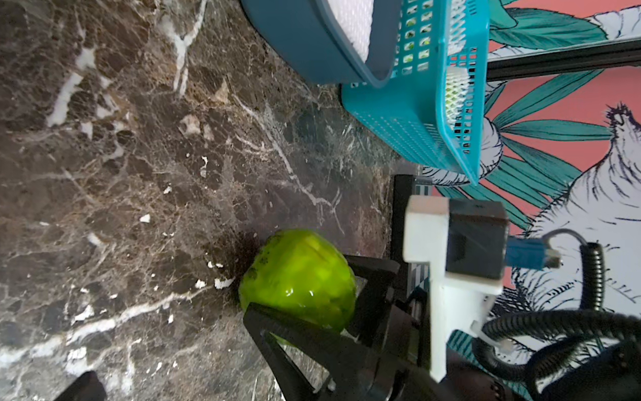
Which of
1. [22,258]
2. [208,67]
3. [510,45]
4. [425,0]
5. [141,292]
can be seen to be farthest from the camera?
[510,45]

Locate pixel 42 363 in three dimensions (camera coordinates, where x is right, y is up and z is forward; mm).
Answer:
(-118, -66, 126)

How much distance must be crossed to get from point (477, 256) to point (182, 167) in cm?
16.1

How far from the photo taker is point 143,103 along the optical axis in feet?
0.538

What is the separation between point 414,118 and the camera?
1.108ft

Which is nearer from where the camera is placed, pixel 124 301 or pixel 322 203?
pixel 124 301

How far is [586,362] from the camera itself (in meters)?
0.194

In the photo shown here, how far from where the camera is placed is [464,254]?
18.6cm

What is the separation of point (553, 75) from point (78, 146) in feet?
2.863

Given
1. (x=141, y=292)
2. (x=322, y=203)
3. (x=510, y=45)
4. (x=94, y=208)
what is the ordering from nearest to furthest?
(x=94, y=208)
(x=141, y=292)
(x=322, y=203)
(x=510, y=45)

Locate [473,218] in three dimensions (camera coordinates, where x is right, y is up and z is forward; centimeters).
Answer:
(7.0, -0.8, 18.1)

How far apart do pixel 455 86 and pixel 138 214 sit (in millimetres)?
471

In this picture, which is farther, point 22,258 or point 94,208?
point 94,208

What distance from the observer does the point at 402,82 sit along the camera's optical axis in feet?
1.060

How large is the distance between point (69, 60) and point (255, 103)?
0.134 m

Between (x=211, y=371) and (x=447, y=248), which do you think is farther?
(x=211, y=371)

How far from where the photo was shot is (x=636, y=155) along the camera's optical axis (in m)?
0.696

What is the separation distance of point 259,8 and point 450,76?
37.1cm

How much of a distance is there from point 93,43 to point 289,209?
0.634 feet

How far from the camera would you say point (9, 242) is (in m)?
0.113

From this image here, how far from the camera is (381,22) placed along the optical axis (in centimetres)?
31.9

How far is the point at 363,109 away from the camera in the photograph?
1.201ft

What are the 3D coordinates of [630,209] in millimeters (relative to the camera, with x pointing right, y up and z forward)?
(493, -12, 681)
